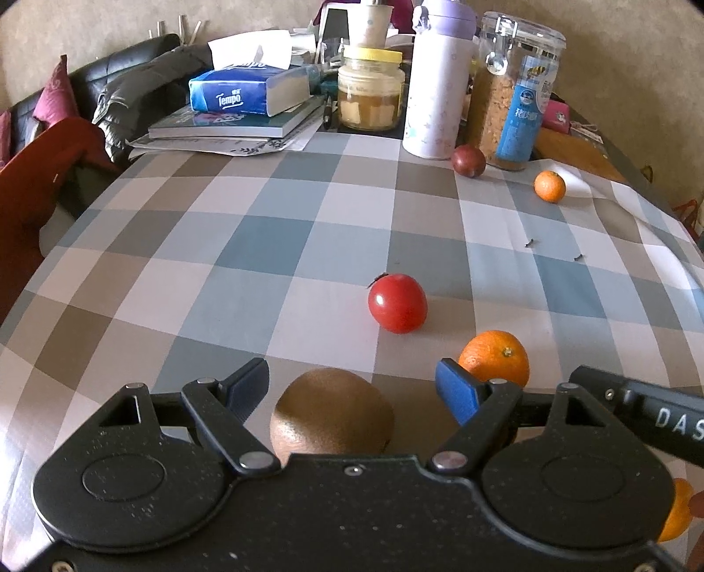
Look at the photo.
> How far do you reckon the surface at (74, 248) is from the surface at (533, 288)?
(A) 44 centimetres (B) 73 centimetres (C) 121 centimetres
(A) 44 centimetres
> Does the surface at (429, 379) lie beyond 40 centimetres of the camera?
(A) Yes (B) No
(B) No
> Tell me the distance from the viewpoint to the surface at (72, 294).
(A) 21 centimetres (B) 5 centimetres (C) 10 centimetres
(A) 21 centimetres
